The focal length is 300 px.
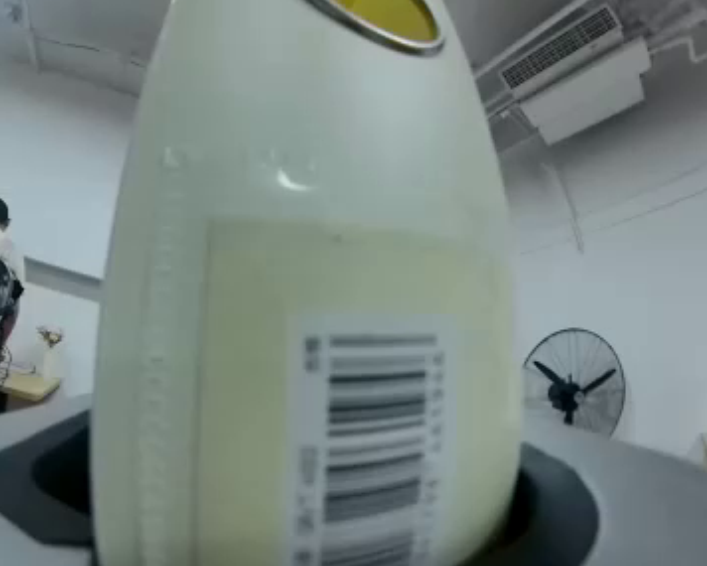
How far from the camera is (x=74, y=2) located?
0.948m

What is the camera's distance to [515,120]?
227.7 centimetres

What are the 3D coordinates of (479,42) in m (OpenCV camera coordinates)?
(1.008, -1.655, 1.779)

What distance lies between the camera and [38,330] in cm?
119.3

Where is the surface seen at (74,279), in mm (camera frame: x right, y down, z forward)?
(-1827, 22, 1444)

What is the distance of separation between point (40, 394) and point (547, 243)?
11.332 feet

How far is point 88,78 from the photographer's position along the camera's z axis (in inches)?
58.45

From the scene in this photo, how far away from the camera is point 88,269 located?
57.60 inches

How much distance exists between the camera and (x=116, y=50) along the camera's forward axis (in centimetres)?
140.0

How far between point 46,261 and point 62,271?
127mm

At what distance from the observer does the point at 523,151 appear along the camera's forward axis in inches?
98.27

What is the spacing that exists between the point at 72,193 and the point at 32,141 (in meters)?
0.566

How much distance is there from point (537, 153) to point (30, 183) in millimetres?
3993

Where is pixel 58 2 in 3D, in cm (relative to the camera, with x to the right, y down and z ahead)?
(-195.1, -200.6, 88.9)

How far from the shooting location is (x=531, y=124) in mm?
2303

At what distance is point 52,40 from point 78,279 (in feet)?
6.423

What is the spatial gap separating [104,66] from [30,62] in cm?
76.2

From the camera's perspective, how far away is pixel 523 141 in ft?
7.908
